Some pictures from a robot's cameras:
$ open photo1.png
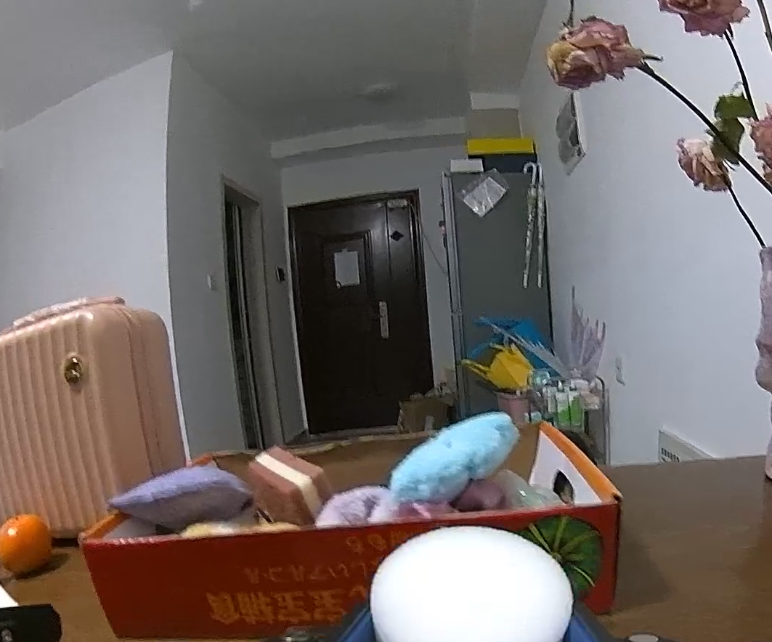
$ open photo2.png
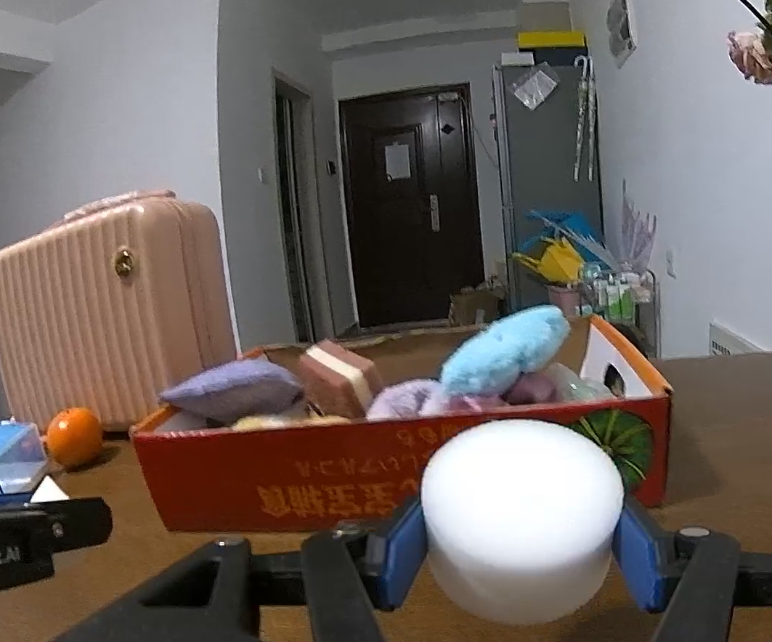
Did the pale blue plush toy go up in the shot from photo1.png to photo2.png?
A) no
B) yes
B
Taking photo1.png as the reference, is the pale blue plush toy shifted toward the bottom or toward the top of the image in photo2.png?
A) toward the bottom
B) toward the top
B
